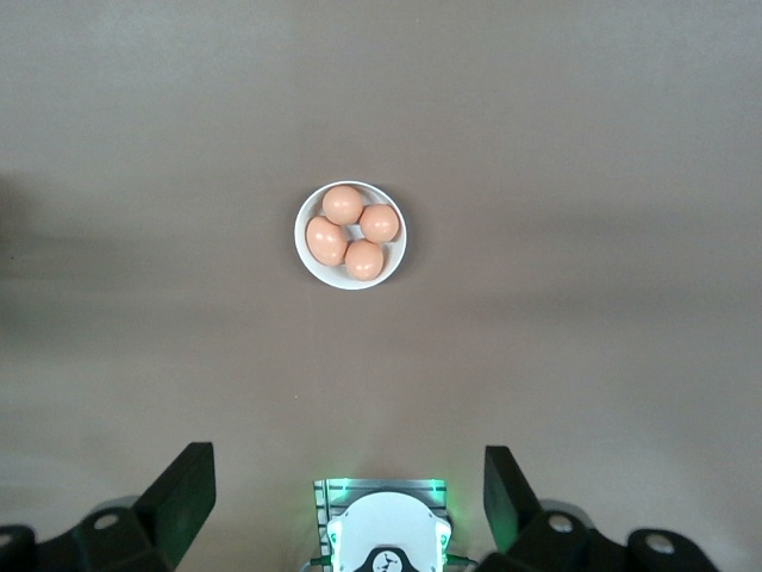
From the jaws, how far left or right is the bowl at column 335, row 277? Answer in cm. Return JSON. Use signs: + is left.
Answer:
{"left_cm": 4.0}
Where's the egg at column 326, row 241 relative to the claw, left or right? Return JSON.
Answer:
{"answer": "left"}
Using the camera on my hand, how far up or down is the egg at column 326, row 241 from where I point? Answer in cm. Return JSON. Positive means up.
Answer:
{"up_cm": 7.1}
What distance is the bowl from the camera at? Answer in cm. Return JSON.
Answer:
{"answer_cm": 51.2}
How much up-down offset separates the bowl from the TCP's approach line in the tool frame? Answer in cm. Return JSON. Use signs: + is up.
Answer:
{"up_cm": 3.1}
